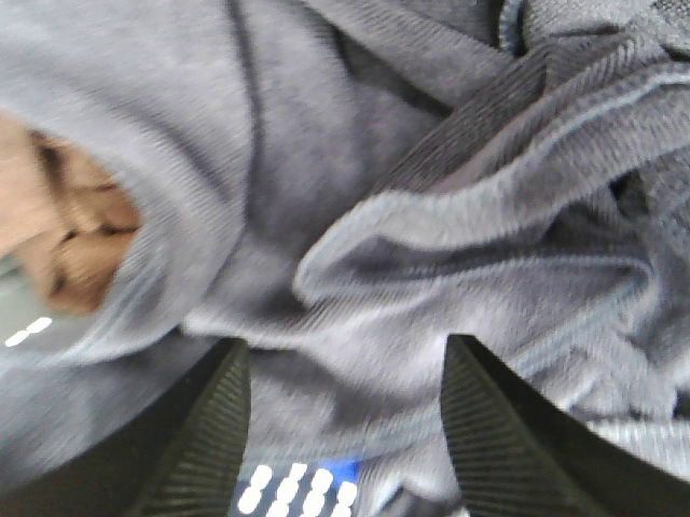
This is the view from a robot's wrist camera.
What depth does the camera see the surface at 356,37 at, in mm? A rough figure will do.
~135 mm

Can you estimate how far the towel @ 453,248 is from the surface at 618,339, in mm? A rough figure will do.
~55 mm

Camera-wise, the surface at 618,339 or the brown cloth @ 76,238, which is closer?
the surface at 618,339

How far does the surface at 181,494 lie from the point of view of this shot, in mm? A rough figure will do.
~74 mm

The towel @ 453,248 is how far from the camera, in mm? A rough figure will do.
~159 mm

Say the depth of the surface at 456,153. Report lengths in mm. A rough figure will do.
~152 mm

